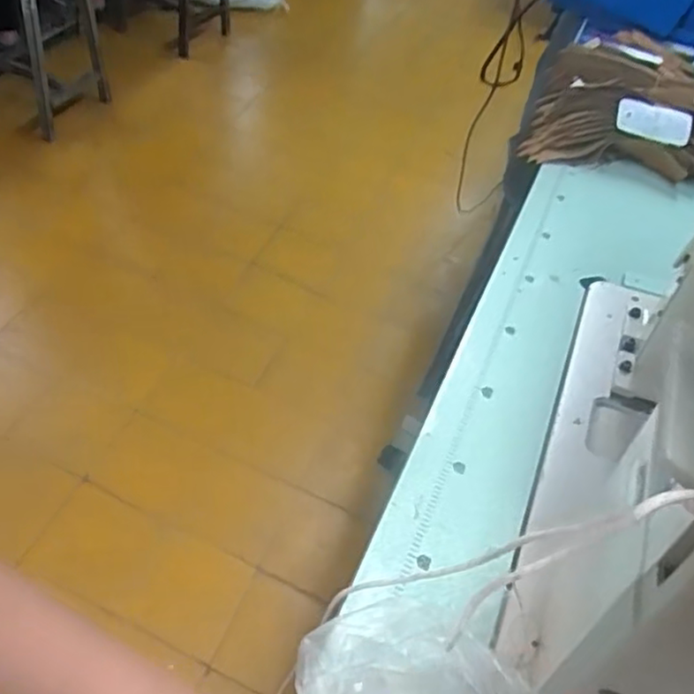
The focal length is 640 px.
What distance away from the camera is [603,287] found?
2.532 ft

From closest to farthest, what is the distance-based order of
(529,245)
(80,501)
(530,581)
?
1. (530,581)
2. (529,245)
3. (80,501)

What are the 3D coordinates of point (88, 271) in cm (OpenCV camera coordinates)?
(-67.2, -19.7, 159.9)

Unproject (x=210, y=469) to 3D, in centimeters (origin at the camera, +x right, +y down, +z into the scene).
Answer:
(-29.4, 26.0, 134.3)

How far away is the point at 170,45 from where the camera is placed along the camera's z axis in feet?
6.94

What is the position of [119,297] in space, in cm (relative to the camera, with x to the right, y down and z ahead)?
(-58.2, -12.6, 157.8)

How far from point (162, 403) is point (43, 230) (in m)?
0.64

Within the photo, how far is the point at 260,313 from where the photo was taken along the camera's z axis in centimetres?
160.8

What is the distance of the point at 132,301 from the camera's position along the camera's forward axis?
5.173 feet

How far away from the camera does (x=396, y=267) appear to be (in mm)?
1819

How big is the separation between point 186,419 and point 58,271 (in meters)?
0.56

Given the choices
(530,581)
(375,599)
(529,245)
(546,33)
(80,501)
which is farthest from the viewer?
(546,33)

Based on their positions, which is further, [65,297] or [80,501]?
[65,297]

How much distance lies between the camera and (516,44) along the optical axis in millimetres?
1357

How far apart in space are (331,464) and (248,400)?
25.4 cm

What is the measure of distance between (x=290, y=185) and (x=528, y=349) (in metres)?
1.26

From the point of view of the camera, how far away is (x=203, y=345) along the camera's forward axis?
1.53 m

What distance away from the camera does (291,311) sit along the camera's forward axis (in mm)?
1623

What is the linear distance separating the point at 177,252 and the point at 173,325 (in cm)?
21.6

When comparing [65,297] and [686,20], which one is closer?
[686,20]

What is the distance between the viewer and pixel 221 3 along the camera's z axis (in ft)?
6.97

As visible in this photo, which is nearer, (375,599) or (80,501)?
(375,599)

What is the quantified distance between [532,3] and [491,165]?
55.8cm
